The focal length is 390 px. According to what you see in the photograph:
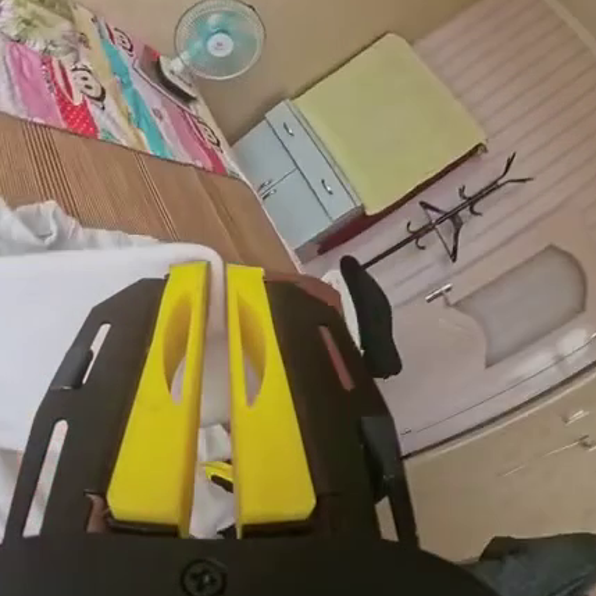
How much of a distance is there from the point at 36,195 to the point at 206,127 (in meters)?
1.125

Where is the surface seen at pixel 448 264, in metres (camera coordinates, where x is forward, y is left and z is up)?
(2.804, -1.104, 0.230)

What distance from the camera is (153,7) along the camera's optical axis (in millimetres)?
1352

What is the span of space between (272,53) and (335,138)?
28.69 inches

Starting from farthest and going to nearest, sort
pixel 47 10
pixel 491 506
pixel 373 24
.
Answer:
1. pixel 373 24
2. pixel 491 506
3. pixel 47 10

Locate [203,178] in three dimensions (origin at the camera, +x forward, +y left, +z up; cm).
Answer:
(130.6, 32.3, 41.9)

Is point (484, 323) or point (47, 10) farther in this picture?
point (484, 323)

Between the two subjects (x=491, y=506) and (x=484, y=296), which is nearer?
(x=491, y=506)

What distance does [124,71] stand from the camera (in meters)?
1.211

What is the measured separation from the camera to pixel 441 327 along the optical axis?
288.0 centimetres

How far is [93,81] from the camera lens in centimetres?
97.6

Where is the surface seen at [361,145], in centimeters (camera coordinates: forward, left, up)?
(253.9, -45.7, 101.5)

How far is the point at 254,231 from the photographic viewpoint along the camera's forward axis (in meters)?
1.437

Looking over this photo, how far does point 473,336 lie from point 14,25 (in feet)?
10.252

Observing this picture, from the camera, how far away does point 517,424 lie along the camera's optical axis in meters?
1.826

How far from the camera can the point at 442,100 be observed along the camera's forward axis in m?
2.375

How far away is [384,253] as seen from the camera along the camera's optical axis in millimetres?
2704

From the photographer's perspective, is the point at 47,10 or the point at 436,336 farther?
the point at 436,336

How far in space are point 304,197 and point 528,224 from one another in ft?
5.408

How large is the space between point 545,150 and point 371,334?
7.861 feet

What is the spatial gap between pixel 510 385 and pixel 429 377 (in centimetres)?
62.7

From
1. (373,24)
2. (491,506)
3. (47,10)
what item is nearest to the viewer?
(47,10)

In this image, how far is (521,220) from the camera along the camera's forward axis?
8.636 ft
